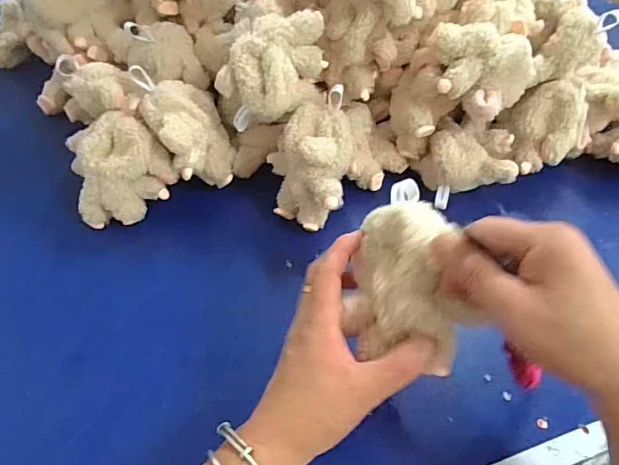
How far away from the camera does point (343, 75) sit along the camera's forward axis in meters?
0.493

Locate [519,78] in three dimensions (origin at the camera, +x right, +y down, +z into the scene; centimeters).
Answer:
(20.4, -15.0, 44.5)

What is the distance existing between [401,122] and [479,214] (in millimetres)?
129

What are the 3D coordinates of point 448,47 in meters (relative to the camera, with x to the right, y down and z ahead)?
(0.132, -0.177, 0.436)

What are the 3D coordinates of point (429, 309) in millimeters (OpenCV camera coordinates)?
(77, 50, 296)

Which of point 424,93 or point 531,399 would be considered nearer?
point 531,399

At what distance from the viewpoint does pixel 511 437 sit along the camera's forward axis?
0.354 metres

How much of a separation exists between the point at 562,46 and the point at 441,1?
12.8 cm

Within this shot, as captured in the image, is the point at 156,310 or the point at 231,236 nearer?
the point at 156,310

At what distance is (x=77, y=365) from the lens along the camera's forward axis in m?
0.391

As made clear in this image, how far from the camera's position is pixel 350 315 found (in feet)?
1.084

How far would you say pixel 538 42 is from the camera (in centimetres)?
46.9

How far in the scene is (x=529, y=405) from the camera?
35.9cm

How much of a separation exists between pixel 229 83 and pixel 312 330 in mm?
261

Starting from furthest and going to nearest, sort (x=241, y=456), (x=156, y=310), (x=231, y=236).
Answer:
(x=231, y=236) > (x=156, y=310) > (x=241, y=456)

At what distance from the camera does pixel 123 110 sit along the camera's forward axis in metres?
0.471

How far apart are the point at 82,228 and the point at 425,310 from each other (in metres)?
0.380

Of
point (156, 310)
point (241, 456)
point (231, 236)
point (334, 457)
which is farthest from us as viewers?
point (231, 236)

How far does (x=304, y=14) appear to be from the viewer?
1.445 ft

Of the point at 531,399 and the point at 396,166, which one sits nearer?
the point at 531,399

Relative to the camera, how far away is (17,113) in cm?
62.5

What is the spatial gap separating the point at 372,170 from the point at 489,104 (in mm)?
133

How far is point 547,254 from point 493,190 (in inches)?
11.02
